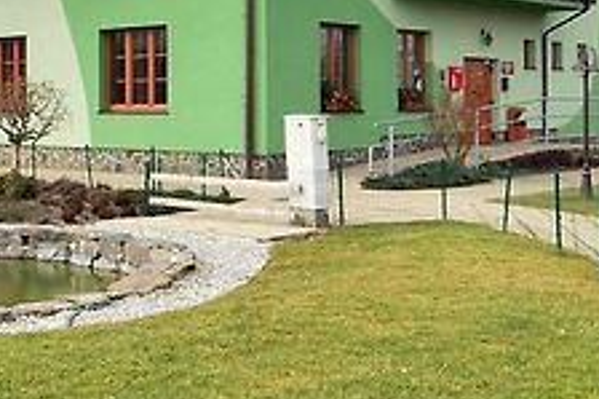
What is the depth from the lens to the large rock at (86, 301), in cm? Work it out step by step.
Opposite edges: (67, 304), (112, 298)
Physical span across the view ~ 32.1 cm
Apparent span = sqrt((112 - 67)**2 + (304 - 298)**2) = 45 px
Focal length ~ 1120 px
Distance from the camera = focal length * physical span / apparent span = 1120 * 32.1 / 45 = 798.9 cm
